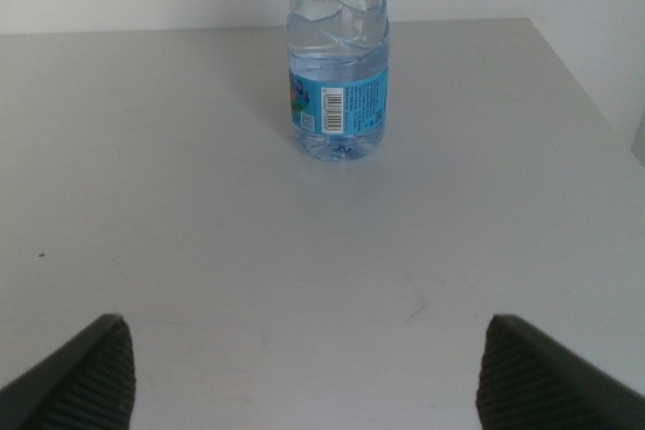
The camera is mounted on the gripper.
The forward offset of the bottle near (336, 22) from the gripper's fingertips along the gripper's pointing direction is 27 centimetres.
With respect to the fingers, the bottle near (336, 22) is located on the right.
